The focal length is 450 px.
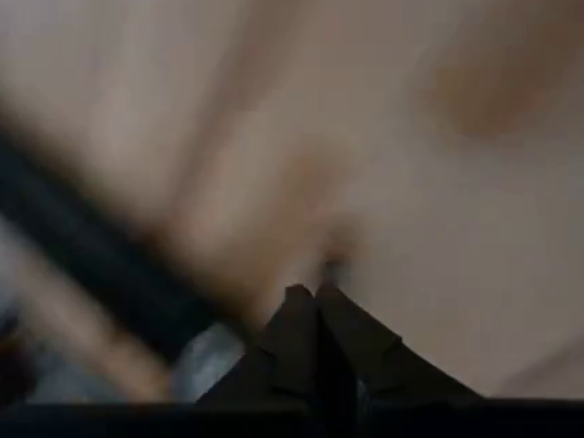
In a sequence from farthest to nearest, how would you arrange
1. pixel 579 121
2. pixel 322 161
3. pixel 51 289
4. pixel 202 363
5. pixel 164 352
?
pixel 51 289 → pixel 164 352 → pixel 202 363 → pixel 322 161 → pixel 579 121

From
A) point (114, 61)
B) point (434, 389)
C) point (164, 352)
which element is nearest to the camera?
point (434, 389)

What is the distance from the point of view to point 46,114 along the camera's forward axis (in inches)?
8.77

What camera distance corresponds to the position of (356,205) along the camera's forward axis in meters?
0.164

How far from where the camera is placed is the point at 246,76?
160mm

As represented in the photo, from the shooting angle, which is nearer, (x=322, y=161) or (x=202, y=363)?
(x=322, y=161)

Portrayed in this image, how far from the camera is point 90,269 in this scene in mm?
241

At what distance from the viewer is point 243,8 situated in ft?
0.489

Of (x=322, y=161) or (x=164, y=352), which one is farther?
(x=164, y=352)

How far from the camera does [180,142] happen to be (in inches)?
7.42

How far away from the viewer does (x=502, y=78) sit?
4.93 inches

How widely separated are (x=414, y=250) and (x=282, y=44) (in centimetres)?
8.4

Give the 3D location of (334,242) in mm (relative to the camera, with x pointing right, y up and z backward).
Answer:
(16, -9, -175)

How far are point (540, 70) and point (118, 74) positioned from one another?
15.6 cm

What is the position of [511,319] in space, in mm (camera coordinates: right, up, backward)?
(75, -34, -156)

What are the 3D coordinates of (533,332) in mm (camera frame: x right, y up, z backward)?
(81, -39, -154)

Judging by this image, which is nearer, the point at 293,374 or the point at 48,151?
the point at 293,374

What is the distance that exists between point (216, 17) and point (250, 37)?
0.015m

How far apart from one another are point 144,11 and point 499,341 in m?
0.179

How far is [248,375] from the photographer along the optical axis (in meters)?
0.063

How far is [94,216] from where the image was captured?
0.759 ft

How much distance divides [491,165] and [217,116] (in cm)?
9.9

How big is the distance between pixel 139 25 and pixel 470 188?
13.6cm
